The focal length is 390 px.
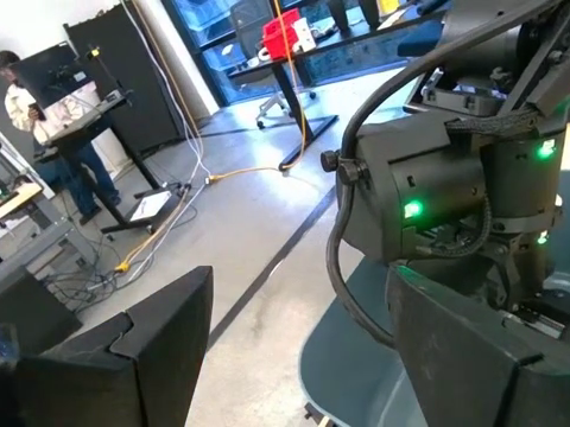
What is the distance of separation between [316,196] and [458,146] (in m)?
2.392

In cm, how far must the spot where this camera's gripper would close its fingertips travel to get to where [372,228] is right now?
11.5

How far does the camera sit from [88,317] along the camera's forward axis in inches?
102.84

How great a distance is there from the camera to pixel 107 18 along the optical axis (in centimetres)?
404.6

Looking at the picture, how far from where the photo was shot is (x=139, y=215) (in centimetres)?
344.9

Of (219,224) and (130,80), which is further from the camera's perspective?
(130,80)

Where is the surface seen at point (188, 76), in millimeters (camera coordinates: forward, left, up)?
(5006, 1277, 1803)

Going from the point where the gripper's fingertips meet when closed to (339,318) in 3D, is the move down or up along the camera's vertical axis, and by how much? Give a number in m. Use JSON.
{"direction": "down", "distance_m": 0.070}

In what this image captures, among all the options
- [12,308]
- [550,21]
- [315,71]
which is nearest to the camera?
[550,21]

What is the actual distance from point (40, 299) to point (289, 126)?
2.629 metres

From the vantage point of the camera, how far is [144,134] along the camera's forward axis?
4.621 m

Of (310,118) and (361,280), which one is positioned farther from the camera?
(310,118)

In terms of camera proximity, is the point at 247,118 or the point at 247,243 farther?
the point at 247,118

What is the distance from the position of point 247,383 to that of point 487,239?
1.515m

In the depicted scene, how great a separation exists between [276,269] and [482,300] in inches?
74.26

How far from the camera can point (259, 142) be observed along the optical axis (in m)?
3.866

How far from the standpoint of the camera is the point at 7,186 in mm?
2752

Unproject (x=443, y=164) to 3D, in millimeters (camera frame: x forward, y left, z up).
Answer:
(211, -85, 27)

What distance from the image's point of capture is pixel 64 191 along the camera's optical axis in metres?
3.702

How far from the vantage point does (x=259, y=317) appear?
183.4cm

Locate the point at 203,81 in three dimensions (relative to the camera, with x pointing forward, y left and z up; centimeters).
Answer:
(513.8, 110.0, 178.2)

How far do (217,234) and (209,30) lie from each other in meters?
3.194

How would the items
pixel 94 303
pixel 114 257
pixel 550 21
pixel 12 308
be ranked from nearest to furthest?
pixel 550 21 < pixel 12 308 < pixel 94 303 < pixel 114 257

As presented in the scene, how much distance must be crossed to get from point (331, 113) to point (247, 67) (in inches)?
37.80

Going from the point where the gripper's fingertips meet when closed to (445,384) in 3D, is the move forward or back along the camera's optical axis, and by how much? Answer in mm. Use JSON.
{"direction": "back", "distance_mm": 33}

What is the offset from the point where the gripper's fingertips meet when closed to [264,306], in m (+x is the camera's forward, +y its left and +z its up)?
(1.772, 0.109, -0.437)

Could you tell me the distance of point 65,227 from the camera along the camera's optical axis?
2812 millimetres
